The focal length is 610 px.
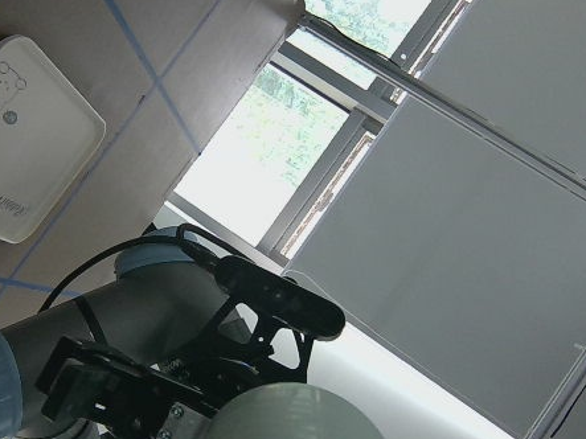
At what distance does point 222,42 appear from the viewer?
44.09 inches

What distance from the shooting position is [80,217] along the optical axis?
3.427 ft

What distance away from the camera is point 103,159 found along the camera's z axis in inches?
39.03

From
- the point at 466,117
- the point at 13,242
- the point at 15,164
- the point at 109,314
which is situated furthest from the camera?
the point at 466,117

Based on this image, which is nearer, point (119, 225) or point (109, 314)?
point (109, 314)

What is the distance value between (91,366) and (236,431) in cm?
11.8

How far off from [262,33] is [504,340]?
4.549 feet

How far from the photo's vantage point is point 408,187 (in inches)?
85.36

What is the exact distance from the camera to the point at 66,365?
26.9cm

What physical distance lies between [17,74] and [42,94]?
0.214 ft

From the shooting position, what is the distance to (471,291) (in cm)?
212.9

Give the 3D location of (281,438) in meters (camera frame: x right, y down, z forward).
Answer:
(-0.003, 0.063, 0.175)

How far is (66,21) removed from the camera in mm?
702

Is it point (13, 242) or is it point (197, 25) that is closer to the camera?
point (13, 242)

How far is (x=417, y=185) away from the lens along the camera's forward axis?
2.17m

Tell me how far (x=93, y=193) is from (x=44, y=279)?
0.20m

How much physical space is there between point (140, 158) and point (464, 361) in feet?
4.73

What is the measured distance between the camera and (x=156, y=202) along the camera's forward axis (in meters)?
1.33

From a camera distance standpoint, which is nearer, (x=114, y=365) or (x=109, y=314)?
(x=114, y=365)

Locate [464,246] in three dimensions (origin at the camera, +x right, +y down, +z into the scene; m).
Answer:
(0.581, 0.094, 2.140)

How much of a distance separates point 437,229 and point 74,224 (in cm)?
140.7

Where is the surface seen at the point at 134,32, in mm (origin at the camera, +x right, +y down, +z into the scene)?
(-218, -257, 841)

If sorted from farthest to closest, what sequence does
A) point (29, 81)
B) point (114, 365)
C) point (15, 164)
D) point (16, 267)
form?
1. point (16, 267)
2. point (15, 164)
3. point (29, 81)
4. point (114, 365)
